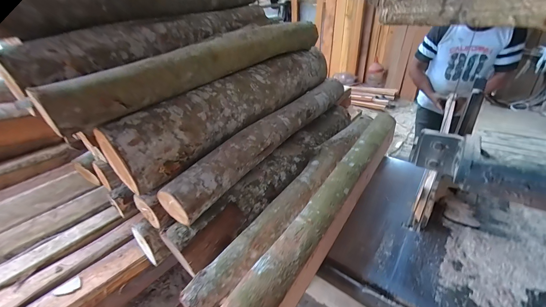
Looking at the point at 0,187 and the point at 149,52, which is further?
the point at 0,187

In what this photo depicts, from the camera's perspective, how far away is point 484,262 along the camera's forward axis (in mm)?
663

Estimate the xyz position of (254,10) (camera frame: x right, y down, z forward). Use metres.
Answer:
(-0.095, -0.732, 1.185)

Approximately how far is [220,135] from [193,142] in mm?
130

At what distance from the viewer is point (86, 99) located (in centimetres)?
55.2

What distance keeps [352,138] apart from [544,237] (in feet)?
2.187

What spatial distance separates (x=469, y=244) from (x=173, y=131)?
3.199 ft

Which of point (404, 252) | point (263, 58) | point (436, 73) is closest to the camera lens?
point (404, 252)

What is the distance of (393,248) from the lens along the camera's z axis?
736mm

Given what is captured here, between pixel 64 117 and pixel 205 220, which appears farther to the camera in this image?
pixel 205 220

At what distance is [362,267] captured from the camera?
691 millimetres

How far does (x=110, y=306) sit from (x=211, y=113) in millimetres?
783

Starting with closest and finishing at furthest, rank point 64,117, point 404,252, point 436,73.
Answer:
1. point 64,117
2. point 404,252
3. point 436,73

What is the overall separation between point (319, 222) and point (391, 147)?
7.551ft

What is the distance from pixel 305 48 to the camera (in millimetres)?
1174

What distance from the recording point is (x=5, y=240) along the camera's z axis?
0.958 m

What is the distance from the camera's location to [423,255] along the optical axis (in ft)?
2.316

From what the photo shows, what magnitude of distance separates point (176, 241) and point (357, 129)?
916mm

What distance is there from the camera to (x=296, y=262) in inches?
22.50

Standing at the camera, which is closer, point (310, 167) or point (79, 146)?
point (310, 167)

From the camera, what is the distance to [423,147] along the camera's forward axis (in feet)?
1.960

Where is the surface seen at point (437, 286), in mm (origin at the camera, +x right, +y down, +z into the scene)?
(446, 359, 626)

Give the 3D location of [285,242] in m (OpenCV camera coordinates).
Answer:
(0.032, 0.234, 0.609)
